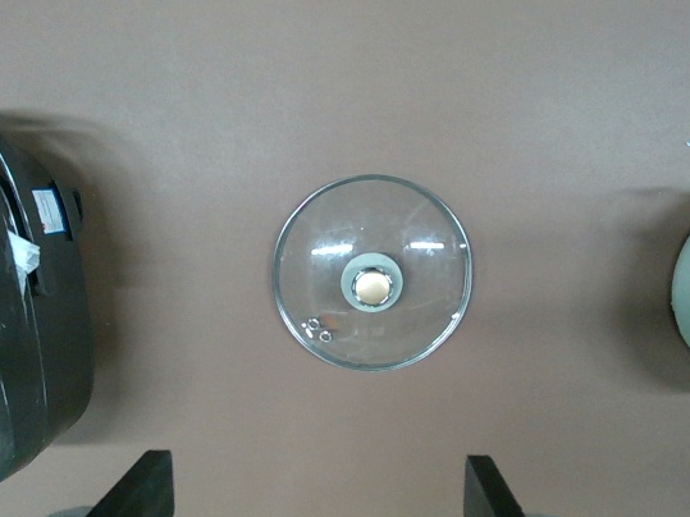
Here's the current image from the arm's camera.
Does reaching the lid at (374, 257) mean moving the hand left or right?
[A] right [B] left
[A]
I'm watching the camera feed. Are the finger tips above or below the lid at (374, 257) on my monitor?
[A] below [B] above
[A]
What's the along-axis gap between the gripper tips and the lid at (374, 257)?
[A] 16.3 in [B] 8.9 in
[A]
